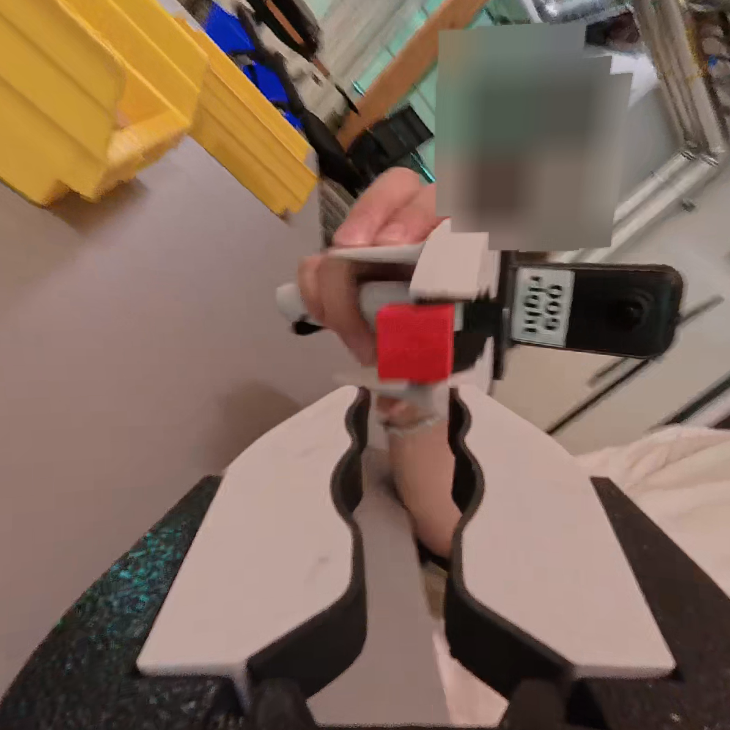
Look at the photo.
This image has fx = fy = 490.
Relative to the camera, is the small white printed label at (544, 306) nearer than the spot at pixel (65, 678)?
nope

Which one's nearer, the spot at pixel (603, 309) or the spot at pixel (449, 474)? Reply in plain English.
It looks like the spot at pixel (603, 309) is nearer.

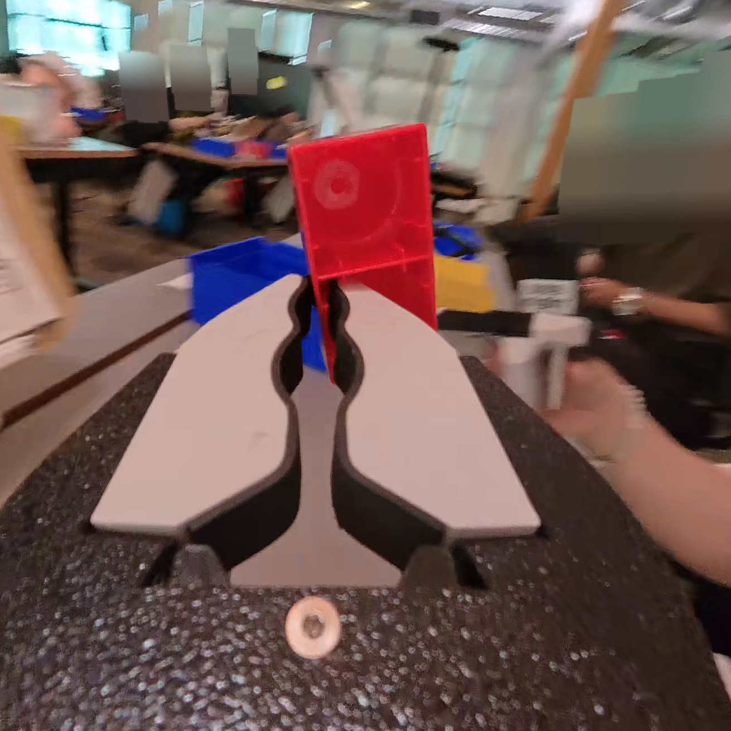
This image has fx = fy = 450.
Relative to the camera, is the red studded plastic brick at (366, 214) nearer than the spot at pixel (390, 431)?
nope

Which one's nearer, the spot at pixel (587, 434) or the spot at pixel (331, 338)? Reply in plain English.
It looks like the spot at pixel (331, 338) is nearer.

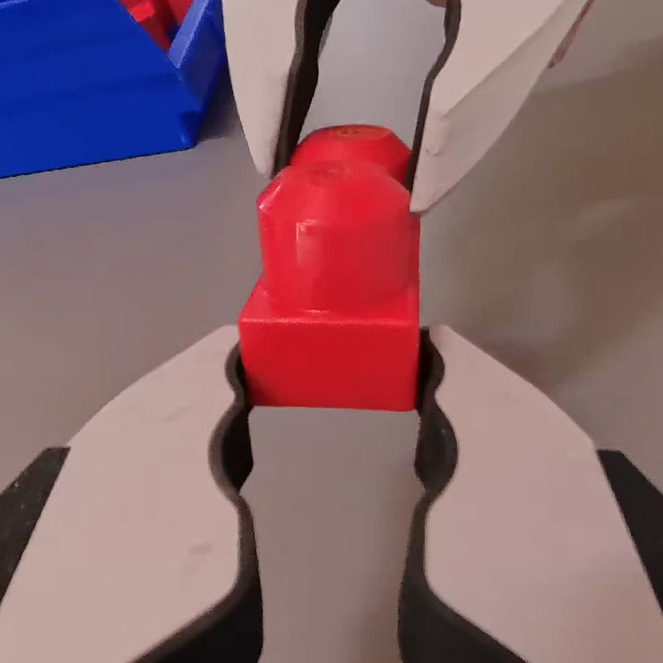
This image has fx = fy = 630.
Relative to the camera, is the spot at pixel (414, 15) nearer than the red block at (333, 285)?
nope

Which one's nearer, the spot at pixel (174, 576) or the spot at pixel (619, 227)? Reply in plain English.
It looks like the spot at pixel (174, 576) is nearer.

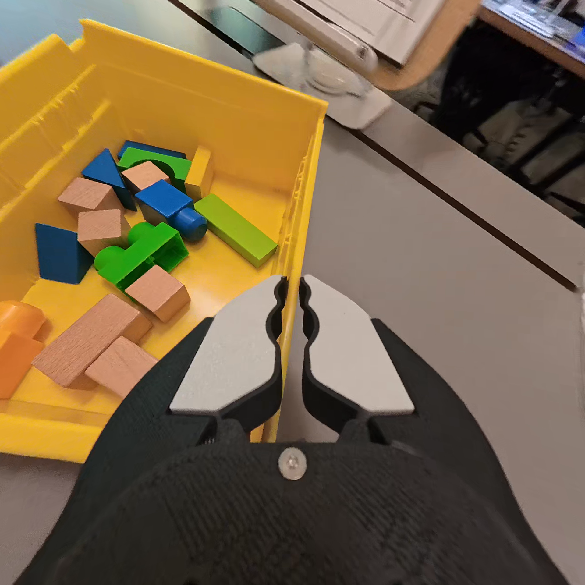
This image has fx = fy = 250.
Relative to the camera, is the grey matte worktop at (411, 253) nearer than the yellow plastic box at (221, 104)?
nope

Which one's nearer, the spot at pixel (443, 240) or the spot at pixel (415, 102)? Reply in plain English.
It looks like the spot at pixel (443, 240) is nearer.

